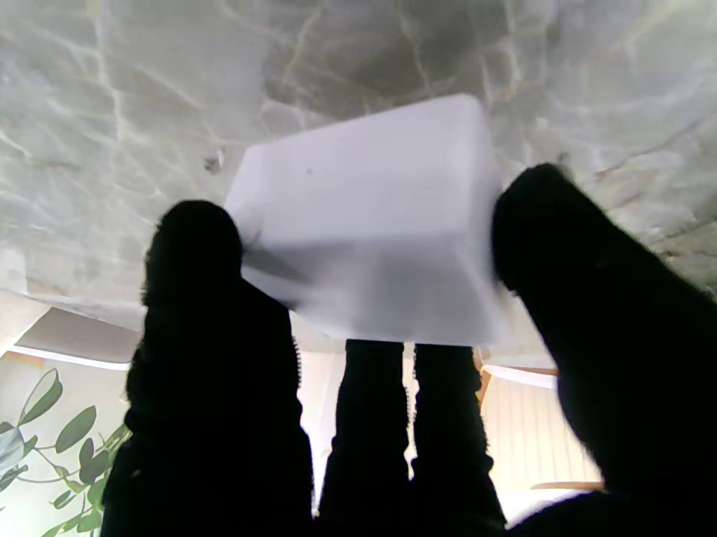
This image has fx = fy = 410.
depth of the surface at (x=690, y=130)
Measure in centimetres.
Roughly 9.9 cm.
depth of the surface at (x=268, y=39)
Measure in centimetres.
Roughly 8.7 cm.
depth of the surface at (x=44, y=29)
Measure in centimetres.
Roughly 9.0 cm.
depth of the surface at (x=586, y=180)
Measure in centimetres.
Roughly 12.3 cm.
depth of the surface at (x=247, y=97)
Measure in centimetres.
Roughly 10.4 cm.
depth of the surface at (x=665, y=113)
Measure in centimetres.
Roughly 9.5 cm.
